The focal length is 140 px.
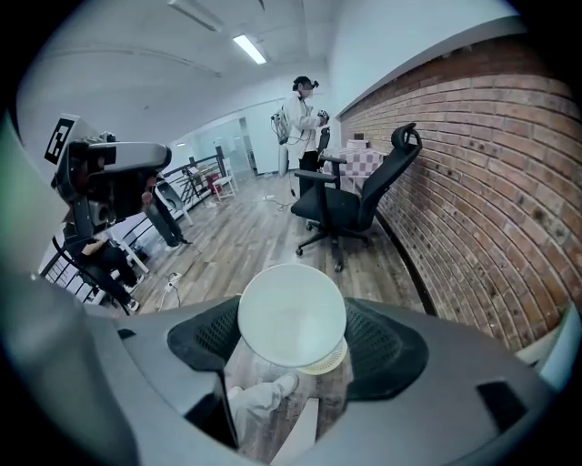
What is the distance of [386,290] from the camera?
829mm

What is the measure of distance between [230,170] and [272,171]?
1552 millimetres

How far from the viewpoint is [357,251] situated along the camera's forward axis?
3.871 ft

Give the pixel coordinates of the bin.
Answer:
(331, 363)

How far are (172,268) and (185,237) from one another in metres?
0.720

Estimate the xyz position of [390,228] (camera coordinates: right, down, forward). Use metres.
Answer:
(0.987, -0.035, 1.218)

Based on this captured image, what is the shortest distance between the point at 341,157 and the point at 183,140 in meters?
5.952

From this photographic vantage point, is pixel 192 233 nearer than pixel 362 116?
No

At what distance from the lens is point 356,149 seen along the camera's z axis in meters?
1.388

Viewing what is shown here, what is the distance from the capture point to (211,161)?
12.651ft

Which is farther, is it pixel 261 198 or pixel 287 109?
pixel 261 198

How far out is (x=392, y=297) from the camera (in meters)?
0.781

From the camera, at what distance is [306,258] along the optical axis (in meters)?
1.227

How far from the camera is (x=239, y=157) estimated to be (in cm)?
433.1

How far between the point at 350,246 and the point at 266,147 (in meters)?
3.840

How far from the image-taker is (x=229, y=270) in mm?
1220

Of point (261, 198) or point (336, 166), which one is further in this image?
point (261, 198)

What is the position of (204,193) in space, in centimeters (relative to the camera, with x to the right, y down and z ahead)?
(-249.9, -109.4, 337.3)
